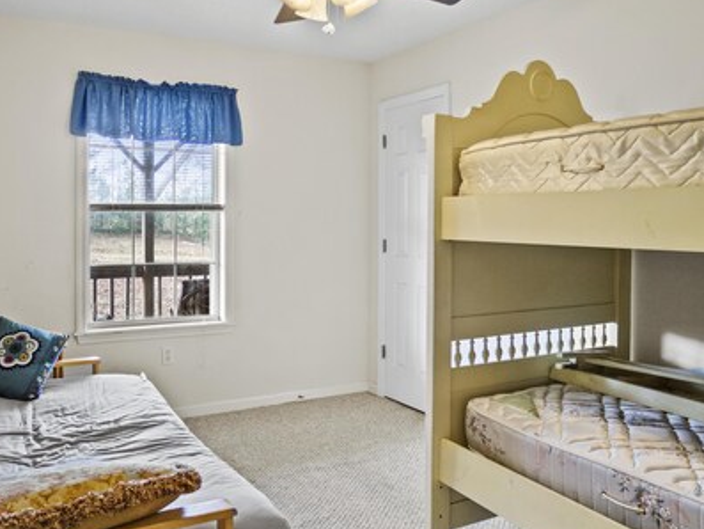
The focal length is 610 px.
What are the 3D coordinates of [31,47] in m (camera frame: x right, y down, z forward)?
(-1.85, -1.25, 3.31)

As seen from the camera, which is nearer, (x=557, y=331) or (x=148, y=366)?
(x=557, y=331)

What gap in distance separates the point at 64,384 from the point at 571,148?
8.38 feet

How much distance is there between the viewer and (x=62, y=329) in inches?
136

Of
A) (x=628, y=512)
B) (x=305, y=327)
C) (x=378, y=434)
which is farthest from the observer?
(x=305, y=327)

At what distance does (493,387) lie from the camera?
2.40m

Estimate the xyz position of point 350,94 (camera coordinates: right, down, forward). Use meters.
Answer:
(-0.02, -1.24, 4.42)

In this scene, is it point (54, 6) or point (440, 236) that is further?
point (54, 6)

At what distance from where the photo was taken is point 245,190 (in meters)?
4.02

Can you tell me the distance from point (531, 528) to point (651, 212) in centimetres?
100

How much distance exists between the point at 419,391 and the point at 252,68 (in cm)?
242

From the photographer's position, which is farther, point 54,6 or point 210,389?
point 210,389

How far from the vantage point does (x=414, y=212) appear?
4138 millimetres

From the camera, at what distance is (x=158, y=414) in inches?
100

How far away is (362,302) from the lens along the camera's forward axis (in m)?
4.57

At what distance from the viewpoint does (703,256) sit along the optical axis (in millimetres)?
2685

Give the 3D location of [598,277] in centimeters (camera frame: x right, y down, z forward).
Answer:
(105, 5, 274)

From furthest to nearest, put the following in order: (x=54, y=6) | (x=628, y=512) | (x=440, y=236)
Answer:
(x=54, y=6), (x=440, y=236), (x=628, y=512)

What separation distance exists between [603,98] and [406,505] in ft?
6.87

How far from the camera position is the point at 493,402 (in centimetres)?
223

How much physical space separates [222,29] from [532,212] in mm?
2457

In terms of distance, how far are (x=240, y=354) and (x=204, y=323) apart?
326 mm

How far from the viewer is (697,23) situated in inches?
104
